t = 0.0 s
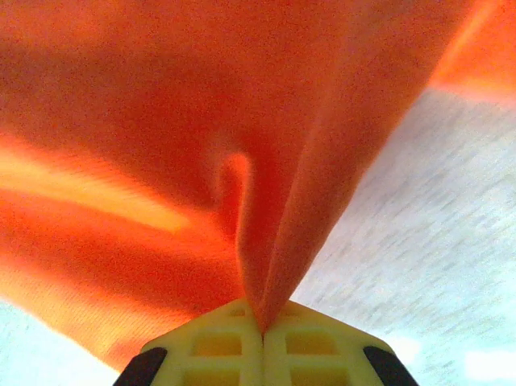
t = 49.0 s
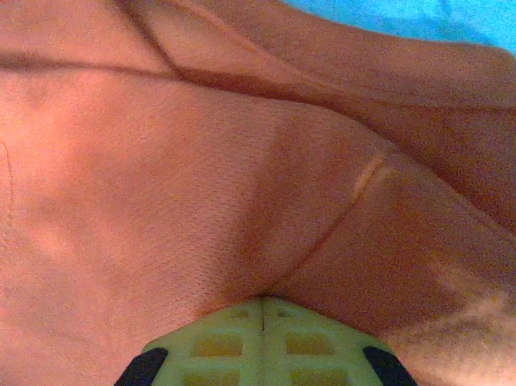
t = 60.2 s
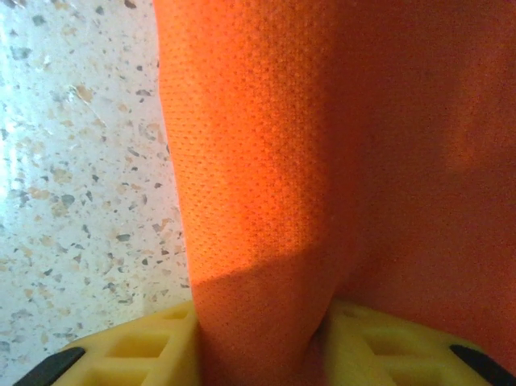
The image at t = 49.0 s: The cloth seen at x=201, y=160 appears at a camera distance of 88 millimetres.
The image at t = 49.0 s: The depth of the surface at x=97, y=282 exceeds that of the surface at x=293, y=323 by 36 millimetres.
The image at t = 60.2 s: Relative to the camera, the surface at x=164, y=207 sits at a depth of 81 millimetres.
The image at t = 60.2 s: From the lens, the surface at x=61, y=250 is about 79 millimetres away.
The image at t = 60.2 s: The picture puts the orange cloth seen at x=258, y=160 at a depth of 54 millimetres.
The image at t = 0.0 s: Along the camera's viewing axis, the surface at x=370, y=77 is 184 millimetres out.
